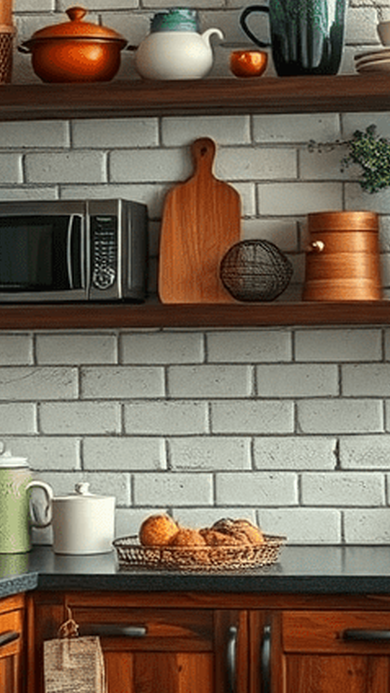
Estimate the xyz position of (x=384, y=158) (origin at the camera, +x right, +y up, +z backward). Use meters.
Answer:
(0.46, 0.46, -5.04)

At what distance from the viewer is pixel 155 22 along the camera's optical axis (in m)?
5.07

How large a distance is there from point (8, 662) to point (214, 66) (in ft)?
5.36

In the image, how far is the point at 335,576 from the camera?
14.9 ft

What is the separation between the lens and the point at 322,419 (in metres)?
5.20

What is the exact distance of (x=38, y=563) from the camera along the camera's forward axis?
486cm

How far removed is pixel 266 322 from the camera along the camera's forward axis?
4945 mm

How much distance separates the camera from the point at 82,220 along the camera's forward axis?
495cm

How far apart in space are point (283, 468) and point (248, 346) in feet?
1.06

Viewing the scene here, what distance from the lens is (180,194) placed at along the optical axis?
5.21 meters

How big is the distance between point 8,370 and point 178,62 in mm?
948

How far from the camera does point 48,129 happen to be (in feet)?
17.5

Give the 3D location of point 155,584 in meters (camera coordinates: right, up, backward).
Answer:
(-0.09, -0.54, -4.62)

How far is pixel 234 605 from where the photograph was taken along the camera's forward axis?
4606mm

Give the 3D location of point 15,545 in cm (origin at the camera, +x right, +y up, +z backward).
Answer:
(-44, -49, -502)

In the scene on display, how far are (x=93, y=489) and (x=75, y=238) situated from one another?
0.73m

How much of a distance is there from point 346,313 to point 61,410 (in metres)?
0.86

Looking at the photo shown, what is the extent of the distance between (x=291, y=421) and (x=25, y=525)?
730 millimetres
